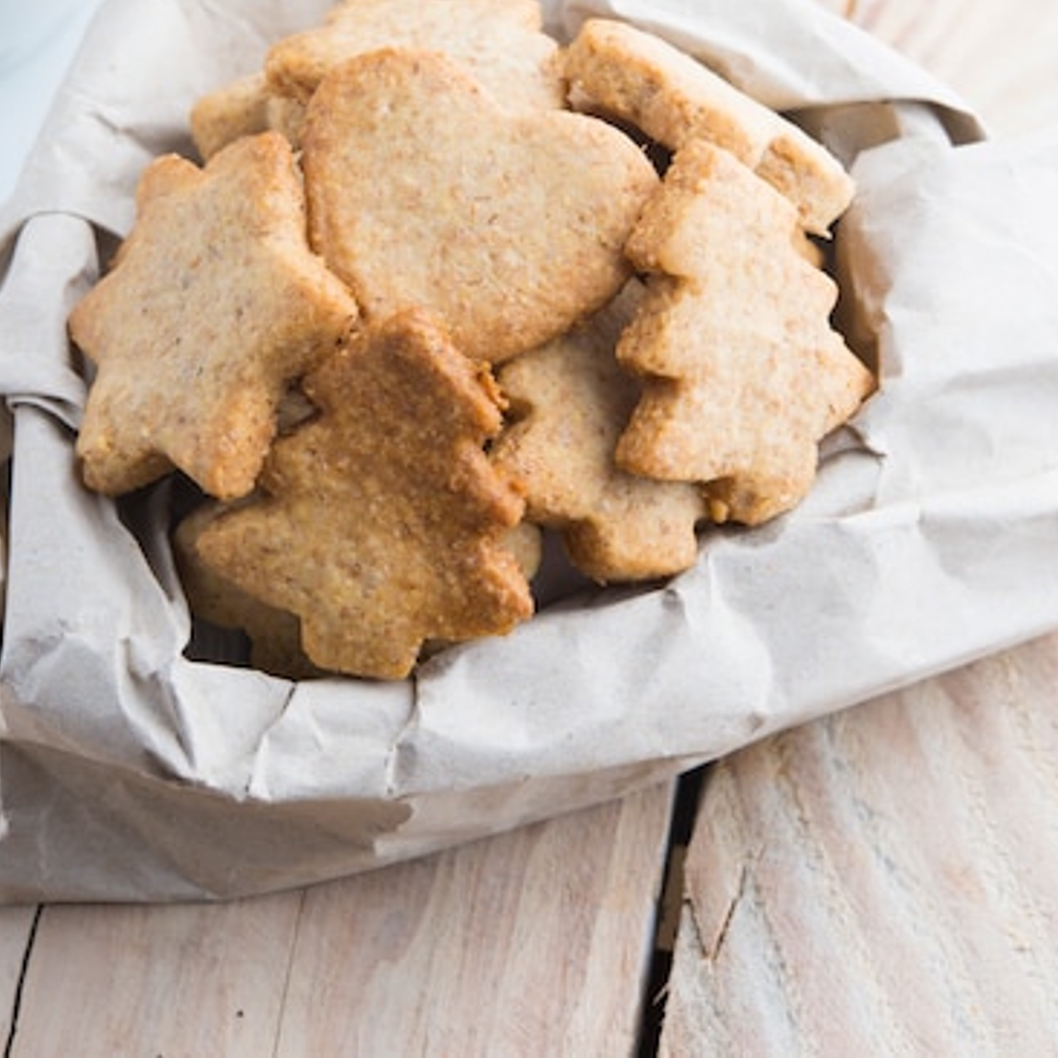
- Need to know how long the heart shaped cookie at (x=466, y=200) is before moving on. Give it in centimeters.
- approximately 5.3 cm
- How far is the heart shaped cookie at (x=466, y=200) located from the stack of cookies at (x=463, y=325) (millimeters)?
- approximately 21 mm
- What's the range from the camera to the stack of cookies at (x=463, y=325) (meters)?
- approximately 0.512 m
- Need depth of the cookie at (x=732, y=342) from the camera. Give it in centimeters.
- approximately 51.4 cm
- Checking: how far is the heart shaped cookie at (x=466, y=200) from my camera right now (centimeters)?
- approximately 52.2 cm
